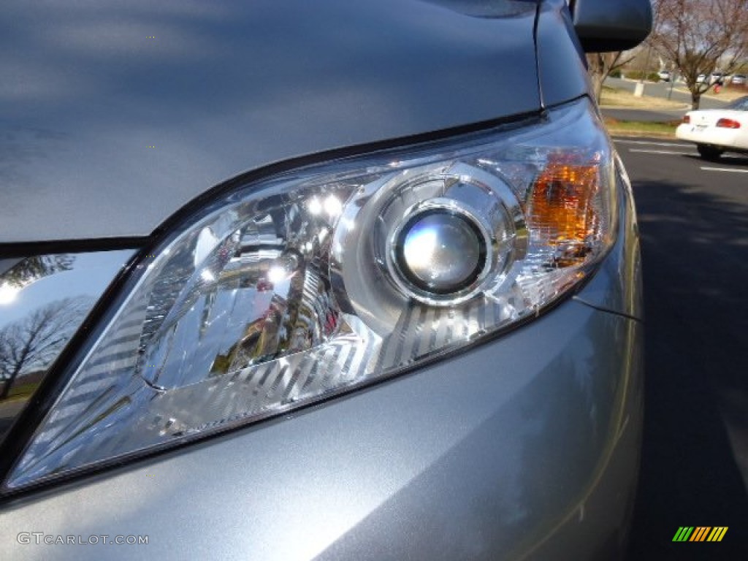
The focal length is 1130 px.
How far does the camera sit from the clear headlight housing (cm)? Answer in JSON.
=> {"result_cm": 98.8}
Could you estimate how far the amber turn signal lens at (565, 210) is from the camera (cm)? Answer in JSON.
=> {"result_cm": 102.1}
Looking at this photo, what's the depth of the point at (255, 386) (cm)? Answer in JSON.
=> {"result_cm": 94.9}
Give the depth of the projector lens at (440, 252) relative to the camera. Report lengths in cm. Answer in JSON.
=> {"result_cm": 98.6}
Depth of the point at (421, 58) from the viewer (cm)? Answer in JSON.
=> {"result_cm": 106.0}
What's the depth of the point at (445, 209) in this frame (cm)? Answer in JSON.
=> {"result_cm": 99.0}
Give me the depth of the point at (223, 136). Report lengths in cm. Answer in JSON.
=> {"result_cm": 98.6}
